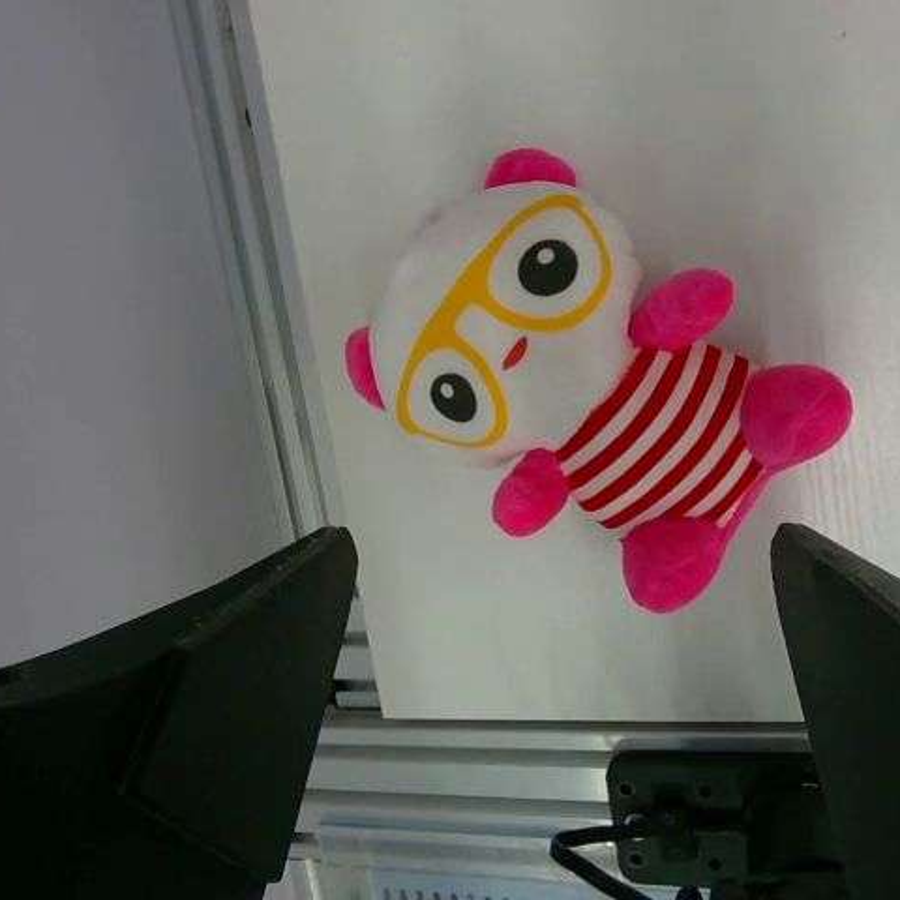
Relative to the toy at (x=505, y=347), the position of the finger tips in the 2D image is lower.
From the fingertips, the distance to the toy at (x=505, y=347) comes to 13 cm.
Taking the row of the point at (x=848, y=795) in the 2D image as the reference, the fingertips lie above it.
